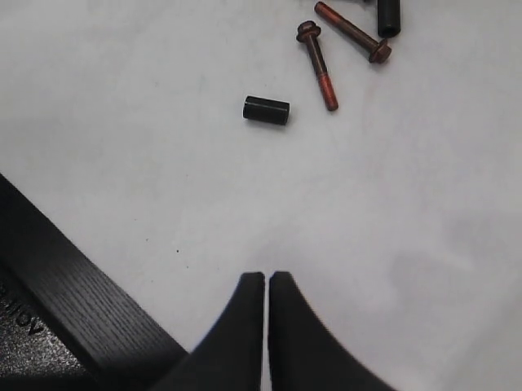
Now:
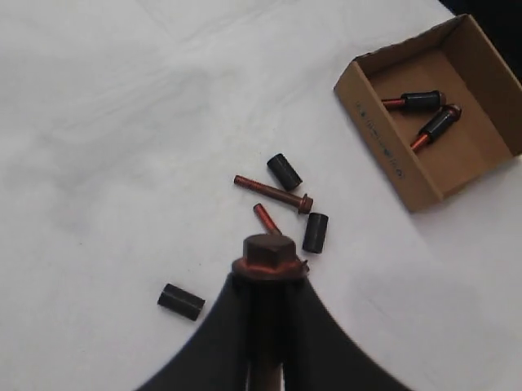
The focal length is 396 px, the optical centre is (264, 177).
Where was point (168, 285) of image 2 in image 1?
[248, 97]
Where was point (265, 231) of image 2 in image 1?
[333, 31]
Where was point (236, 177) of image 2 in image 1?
out of view
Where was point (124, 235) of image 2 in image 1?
[194, 68]
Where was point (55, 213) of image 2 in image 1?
[126, 63]
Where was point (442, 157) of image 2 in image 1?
out of view
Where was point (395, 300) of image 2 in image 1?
[497, 62]
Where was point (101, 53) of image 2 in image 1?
out of view
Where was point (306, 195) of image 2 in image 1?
out of view
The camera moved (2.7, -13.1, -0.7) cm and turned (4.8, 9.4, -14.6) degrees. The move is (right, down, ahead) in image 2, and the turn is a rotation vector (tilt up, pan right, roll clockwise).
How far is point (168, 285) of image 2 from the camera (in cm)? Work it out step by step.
Match in image 1: (248, 97)
Lens distortion: small
With the camera's turn undone = (248, 97) rotated by (-4.8, -9.4, 14.6) degrees = (200, 120)
Shift in y = 120 - 285 = -165 px
Pixels from centre = 120 - 177 = -57 px
Depth = (focal length · move down - pixels from centre · move ahead) / shift = (396 · (-13.1) - (-57) · (-0.7)) / (-165) = (-5187.6 - 39.9) / (-165) = -5227.5 / (-165) = 31.7 cm
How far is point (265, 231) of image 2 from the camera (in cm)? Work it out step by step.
Match in image 1: (333, 31)
Lens distortion: small
With the camera's turn undone = (333, 31) rotated by (-4.8, -9.4, 14.6) degrees = (296, 83)
Shift in y = 83 - 231 = -148 px
Pixels from centre = 83 - 177 = -94 px
Depth = (focal length · move down - pixels from centre · move ahead) / shift = (396 · (-13.1) - (-94) · (-0.7)) / (-148) = (-5187.6 - 65.8) / (-148) = -5253.4 / (-148) = 35.5 cm
